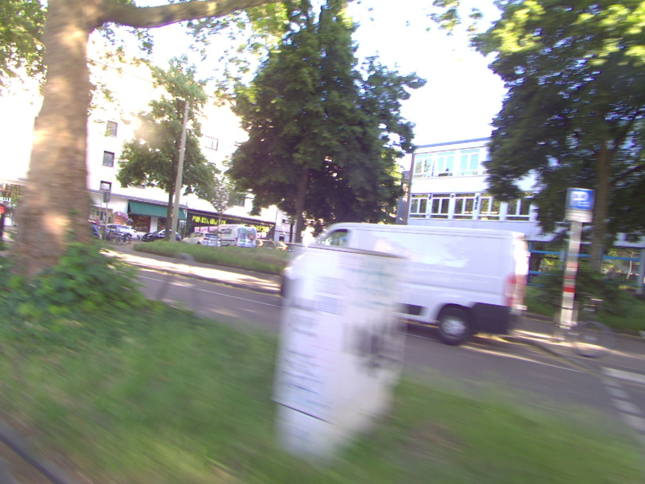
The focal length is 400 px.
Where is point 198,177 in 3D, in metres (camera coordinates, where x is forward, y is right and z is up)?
(29.25, -9.09, 4.52)

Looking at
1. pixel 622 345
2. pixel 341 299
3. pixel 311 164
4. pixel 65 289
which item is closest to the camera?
pixel 341 299

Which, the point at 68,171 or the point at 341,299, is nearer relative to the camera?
the point at 341,299

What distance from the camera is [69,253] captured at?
5.05 meters

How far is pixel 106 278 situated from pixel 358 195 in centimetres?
1433

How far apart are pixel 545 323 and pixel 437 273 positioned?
19.1 ft

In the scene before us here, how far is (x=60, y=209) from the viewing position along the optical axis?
5.15 m

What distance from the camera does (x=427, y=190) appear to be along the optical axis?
37827mm

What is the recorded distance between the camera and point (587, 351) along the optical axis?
8.07m

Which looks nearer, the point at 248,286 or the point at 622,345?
the point at 622,345

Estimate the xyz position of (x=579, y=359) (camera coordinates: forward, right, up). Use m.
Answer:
(7.39, 4.76, -2.11)

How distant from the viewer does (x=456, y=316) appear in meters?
7.40

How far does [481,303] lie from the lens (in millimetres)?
7202

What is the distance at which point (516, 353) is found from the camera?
7.50 metres

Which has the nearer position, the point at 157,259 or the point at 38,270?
the point at 38,270

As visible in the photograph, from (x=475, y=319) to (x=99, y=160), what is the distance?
41.4 meters

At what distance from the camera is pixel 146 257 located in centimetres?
1906

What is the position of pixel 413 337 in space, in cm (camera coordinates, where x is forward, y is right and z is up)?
(780, 180, -181)

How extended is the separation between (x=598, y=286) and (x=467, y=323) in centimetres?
796

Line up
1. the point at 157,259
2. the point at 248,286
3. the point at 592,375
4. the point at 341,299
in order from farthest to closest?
the point at 157,259, the point at 248,286, the point at 592,375, the point at 341,299

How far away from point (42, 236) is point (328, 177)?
14.8 m

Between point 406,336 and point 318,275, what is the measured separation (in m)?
5.72

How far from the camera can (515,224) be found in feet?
104
